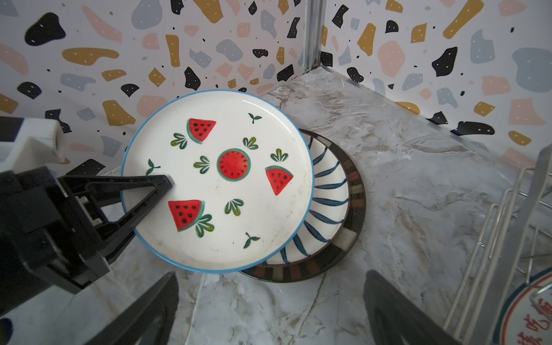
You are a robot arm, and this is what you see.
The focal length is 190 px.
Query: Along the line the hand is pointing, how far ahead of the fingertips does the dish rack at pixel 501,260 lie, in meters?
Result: Ignoring sideways offset, the dish rack at pixel 501,260 is ahead of the fingertips along the gripper's pointing direction by 0.089 m.
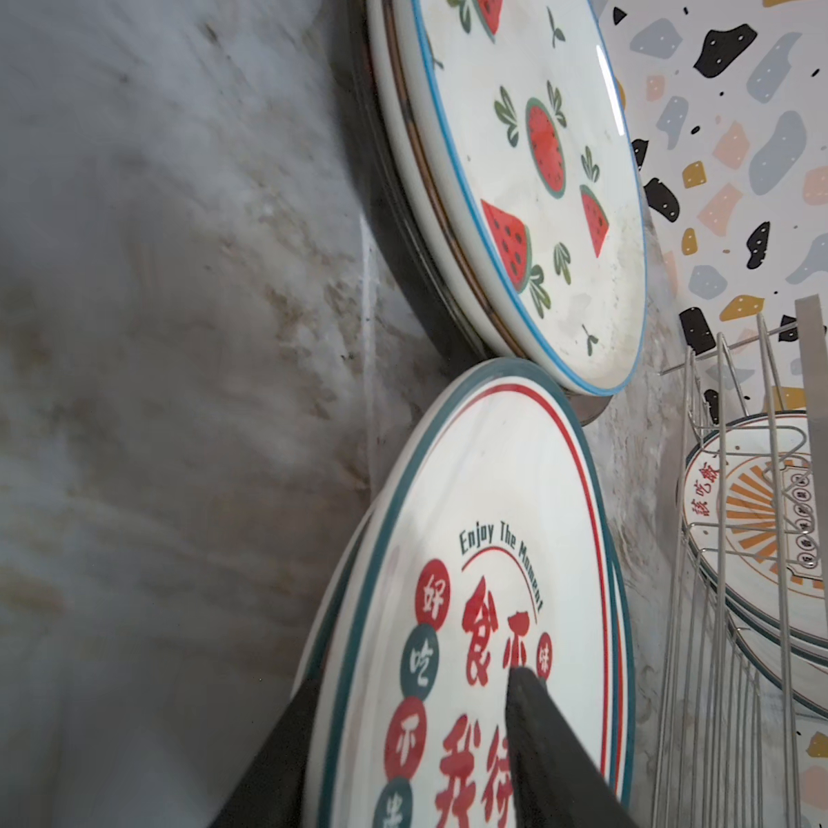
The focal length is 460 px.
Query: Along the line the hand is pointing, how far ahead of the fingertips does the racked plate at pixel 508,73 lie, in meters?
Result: Ignoring sideways offset, the racked plate at pixel 508,73 is ahead of the fingertips along the gripper's pointing direction by 0.170 m.
